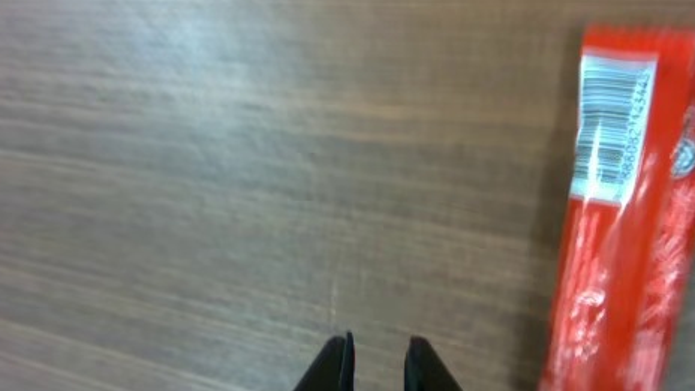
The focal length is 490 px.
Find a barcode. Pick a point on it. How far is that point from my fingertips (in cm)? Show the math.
Where the fingertips would meet: pixel (377, 359), depth ≈ 9.5 cm
Barcode: pixel (614, 78), depth ≈ 10.4 cm
Ahead = object depth - fingertip depth = 10.4 - 9.5 = 0.9 cm
Right of the fingertips ≈ 5.1 cm
Down from the fingertips ≈ -5.7 cm
Total distance = √(ahead² + right² + down²) = √(0.9² + 5.1² + (-5.7)²) = 7.7 cm
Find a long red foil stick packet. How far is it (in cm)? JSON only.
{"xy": [638, 102], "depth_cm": 10.2}
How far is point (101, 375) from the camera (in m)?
0.168
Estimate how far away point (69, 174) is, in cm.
16.4
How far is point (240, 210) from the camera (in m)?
0.147
